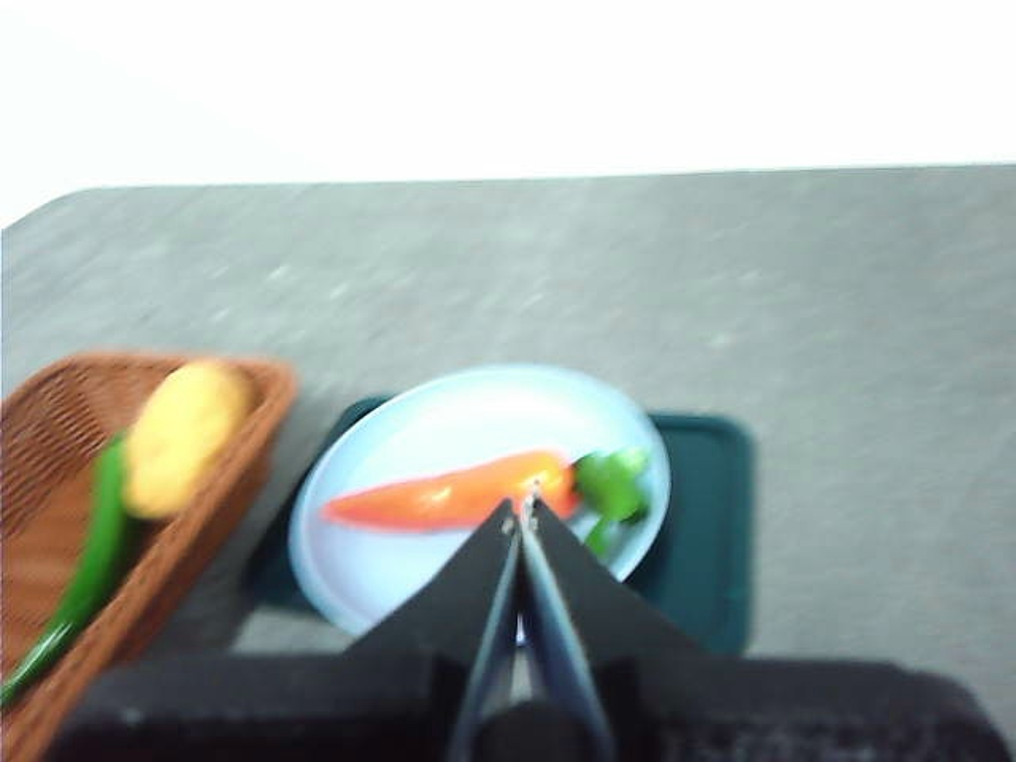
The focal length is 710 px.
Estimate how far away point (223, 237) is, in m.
0.774
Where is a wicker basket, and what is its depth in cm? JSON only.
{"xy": [65, 411], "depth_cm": 49.2}
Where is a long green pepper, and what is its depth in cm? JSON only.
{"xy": [111, 527], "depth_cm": 39.6}
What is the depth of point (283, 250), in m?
0.728
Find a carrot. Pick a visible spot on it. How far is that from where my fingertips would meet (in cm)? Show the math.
Where the fingertips would meet: pixel (526, 550), depth: about 12.3 cm
Carrot: pixel (456, 499), depth: about 38.1 cm
Forward = object depth - fingertip depth = 38.1 - 12.3 = 25.8 cm
Right of the fingertips: about -3.5 cm
Down from the fingertips: about 3.5 cm
Distance = sqrt(forward^2 + right^2 + down^2) = sqrt(25.8^2 + (-3.5)^2 + 3.5^2) = 26.3 cm
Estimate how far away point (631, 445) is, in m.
0.403
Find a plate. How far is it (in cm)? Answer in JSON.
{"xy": [464, 419], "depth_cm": 46.0}
